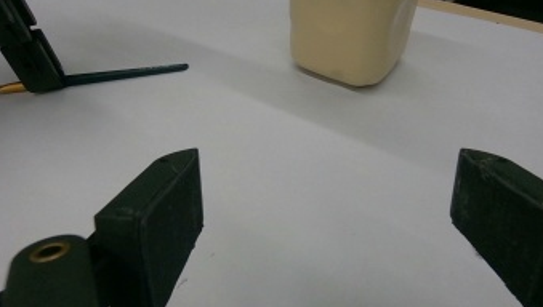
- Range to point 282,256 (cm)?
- 17.7 cm from the camera.
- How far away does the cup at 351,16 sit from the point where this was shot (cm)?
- Approximately 23.1 cm.
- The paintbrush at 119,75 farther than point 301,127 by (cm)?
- The paintbrush at 119,75 sits 4.7 cm further back.
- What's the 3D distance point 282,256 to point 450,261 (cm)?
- Straight line: 8.5 cm.
